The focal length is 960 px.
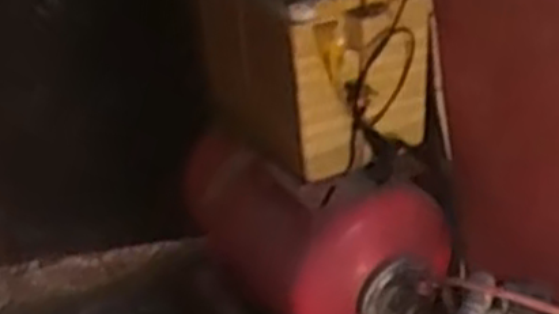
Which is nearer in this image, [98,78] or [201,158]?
[201,158]

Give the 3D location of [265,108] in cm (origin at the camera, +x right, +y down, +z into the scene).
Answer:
(-2.4, -8.6, 170.4)

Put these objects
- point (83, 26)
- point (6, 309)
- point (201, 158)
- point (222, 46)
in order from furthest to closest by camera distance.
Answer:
1. point (6, 309)
2. point (83, 26)
3. point (201, 158)
4. point (222, 46)

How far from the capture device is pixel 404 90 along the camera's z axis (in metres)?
1.529

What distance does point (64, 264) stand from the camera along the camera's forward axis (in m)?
2.595

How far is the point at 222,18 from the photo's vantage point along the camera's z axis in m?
1.637

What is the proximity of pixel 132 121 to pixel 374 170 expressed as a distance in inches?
41.29

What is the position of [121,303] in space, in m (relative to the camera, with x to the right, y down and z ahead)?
(-0.389, 0.363, 2.417)

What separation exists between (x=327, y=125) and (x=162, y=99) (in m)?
1.054

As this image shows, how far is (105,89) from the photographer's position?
93.92 inches

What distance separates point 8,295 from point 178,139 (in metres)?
0.599

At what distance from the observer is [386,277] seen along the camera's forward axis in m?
1.535

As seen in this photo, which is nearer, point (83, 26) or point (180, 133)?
point (83, 26)

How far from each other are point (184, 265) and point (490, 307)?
1.030 m

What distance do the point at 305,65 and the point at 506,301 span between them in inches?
17.90

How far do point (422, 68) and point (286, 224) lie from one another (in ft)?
1.094

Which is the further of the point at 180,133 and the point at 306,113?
the point at 180,133

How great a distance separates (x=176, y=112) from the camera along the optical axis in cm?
251.0

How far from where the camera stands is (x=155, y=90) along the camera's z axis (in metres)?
2.451

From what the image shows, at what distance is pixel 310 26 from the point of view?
141.5 centimetres

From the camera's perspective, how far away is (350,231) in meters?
1.560

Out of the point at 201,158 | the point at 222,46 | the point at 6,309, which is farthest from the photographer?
the point at 6,309

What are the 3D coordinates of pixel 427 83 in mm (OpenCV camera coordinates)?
(240, -119, 1552)
